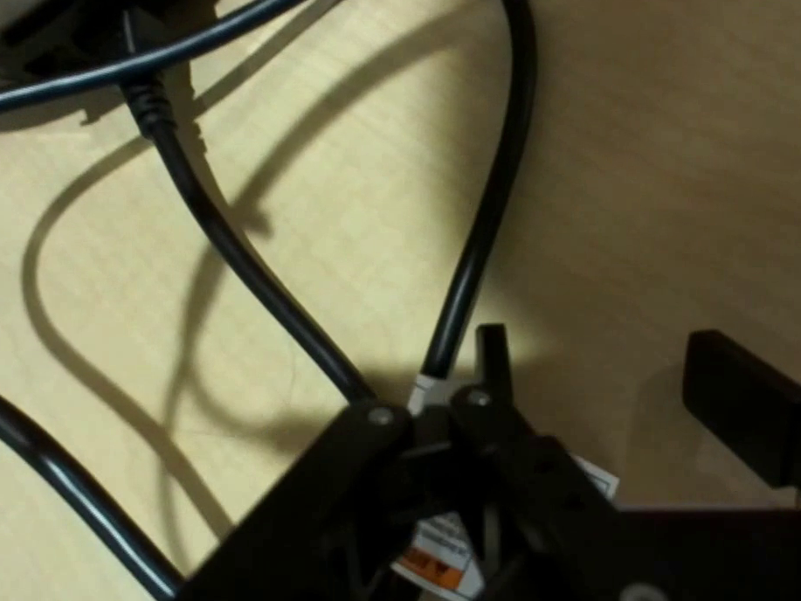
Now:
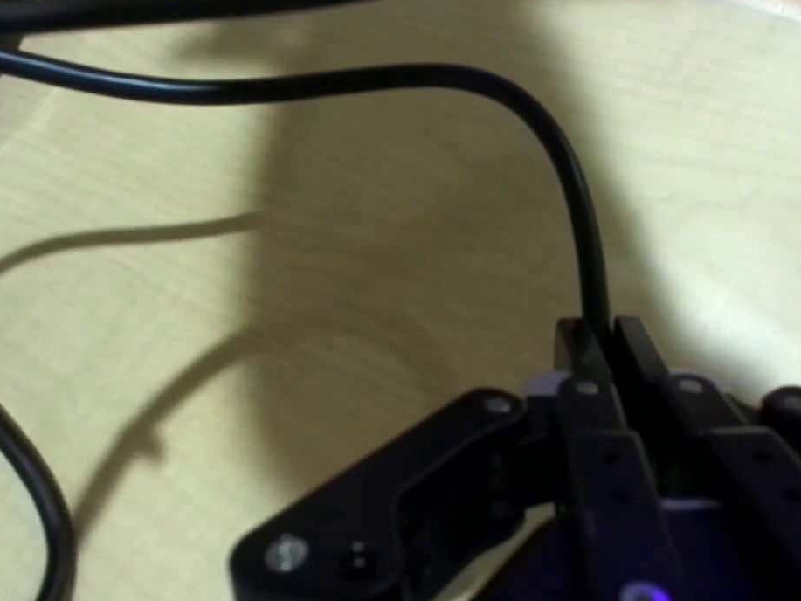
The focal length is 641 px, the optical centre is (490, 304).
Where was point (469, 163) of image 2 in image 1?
out of view
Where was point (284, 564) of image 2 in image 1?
on the gripper
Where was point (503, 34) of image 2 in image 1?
out of view
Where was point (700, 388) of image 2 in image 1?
on the gripper
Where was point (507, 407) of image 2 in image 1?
on the gripper
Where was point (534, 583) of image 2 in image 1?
on the gripper
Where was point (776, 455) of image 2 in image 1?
on the gripper
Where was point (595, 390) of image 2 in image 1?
on the gripper
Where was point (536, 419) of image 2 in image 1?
on the gripper
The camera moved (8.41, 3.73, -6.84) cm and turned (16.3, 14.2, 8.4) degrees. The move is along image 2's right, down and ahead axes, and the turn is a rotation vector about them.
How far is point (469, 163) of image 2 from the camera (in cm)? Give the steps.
In image 1: out of view, so can't triangulate
Depth by eye: about 25.8 cm
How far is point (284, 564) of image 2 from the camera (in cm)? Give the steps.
In image 1: it moves with the camera, so can't triangulate
Depth by eye: about 8.2 cm
